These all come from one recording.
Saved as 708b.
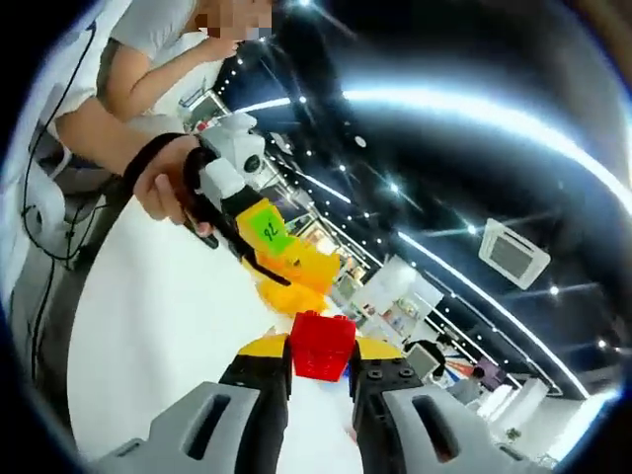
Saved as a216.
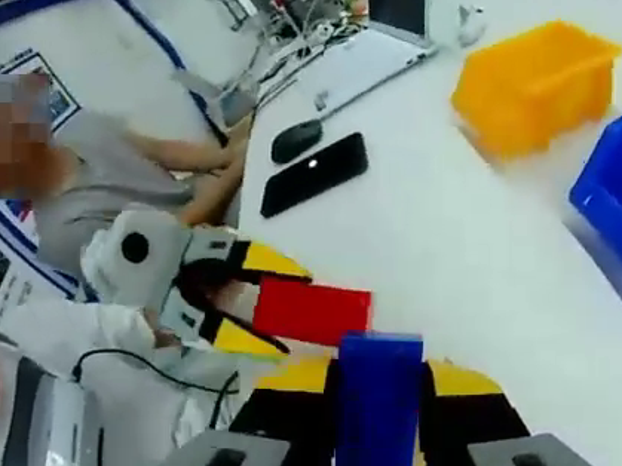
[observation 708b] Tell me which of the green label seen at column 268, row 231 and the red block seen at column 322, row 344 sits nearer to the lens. the red block
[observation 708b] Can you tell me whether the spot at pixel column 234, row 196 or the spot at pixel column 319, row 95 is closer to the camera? The spot at pixel column 234, row 196.
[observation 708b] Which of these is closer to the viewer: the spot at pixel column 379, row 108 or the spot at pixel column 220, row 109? Going with the spot at pixel column 379, row 108.
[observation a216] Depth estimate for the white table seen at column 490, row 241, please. Its depth is about 0.8 ft.
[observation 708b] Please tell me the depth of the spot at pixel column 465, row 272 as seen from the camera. I'd say 10.9 ft.
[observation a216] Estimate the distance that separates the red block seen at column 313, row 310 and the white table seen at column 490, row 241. My estimate is 0.5 ft.
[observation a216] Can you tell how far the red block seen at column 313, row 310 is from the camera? It's about 0.5 ft away.
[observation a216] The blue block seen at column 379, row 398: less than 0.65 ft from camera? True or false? true
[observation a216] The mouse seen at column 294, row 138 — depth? I'd say 1.6 ft.
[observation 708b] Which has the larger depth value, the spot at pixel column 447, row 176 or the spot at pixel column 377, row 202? The spot at pixel column 377, row 202, it's more distant.
